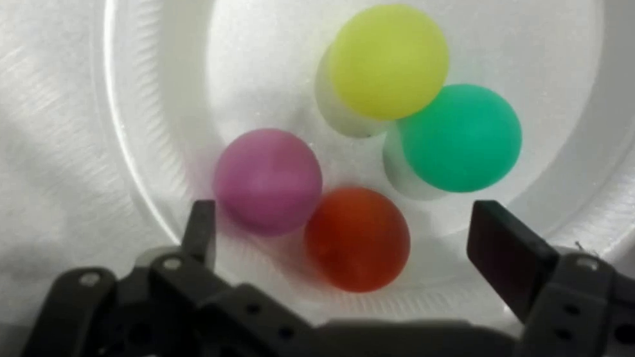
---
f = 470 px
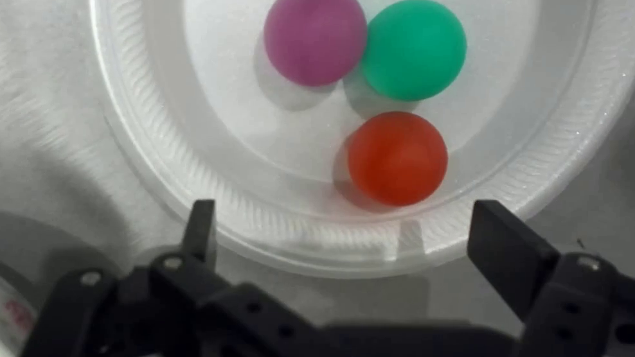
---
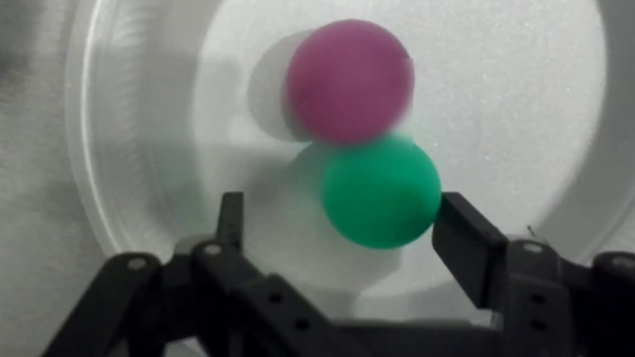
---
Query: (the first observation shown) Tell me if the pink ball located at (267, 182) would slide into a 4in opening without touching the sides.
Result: yep
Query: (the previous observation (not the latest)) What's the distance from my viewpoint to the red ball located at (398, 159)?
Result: The camera is 7.2in from the red ball located at (398, 159).
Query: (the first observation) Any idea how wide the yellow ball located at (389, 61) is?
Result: 1.5in wide.
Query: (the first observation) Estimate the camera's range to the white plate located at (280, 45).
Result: 7.1in or so.
